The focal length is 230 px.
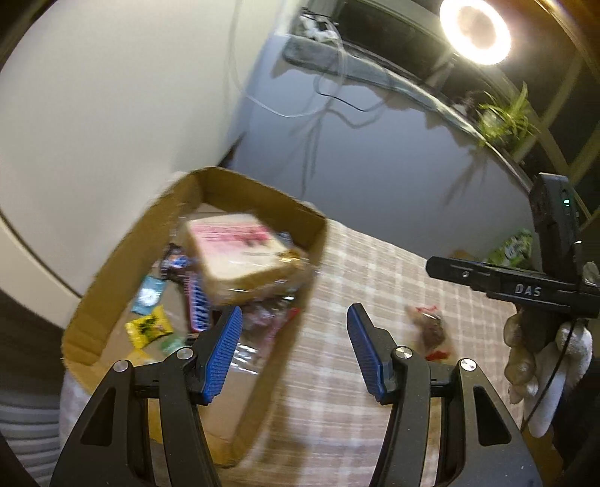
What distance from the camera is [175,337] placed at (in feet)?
0.608

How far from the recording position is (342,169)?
68.7 cm

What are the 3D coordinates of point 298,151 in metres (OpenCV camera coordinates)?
(0.007, -0.300, 0.672)

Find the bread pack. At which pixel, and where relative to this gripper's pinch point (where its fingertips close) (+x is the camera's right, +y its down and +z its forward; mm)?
(243,257), offset (-42, -27, 53)

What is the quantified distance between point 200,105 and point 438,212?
80.1 cm

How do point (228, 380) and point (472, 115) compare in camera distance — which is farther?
point (472, 115)

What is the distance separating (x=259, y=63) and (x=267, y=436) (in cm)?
71.0

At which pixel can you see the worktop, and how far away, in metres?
(374, 270), 0.311 metres

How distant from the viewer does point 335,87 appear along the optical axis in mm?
489

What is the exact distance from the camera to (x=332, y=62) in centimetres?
42.9

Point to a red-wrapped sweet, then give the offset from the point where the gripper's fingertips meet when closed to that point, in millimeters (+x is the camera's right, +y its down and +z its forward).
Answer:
(429, 330), offset (185, 79, 137)

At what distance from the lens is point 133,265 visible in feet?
0.606

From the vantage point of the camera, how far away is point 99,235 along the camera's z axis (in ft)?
0.603

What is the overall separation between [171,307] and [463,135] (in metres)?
0.782

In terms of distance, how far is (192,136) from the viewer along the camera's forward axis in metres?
0.332

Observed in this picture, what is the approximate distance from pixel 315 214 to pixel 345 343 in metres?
0.149

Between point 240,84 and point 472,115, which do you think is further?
point 472,115

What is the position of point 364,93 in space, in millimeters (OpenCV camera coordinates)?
(179, -403, 484)

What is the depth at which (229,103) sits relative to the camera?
0.411 m
